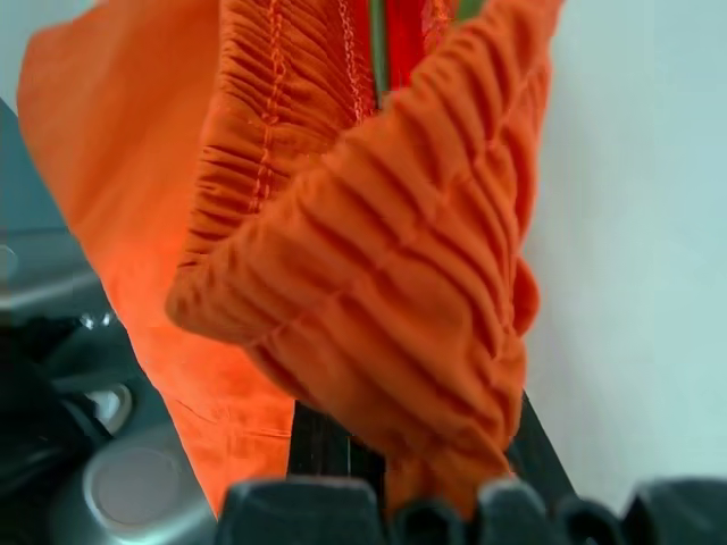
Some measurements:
Pick the farther one: point (x=470, y=509) or point (x=73, y=117).
point (x=73, y=117)
please estimate depth for point (x=133, y=487)
Give it in cm. A rough figure will do. Number only.
32
Depth to point (x=545, y=89), please. Give it in cm. A rough figure will do. Number only.
10
What is the distance between the camera and point (x=267, y=220) in cm? A rough figure will do. Number only.
9
Depth reading at point (x=536, y=107) in cm? A rough figure will do. Number only.
10
Tell me the distance between the camera and point (x=483, y=479). Give it in cm. A rough figure will do. Number only.
7
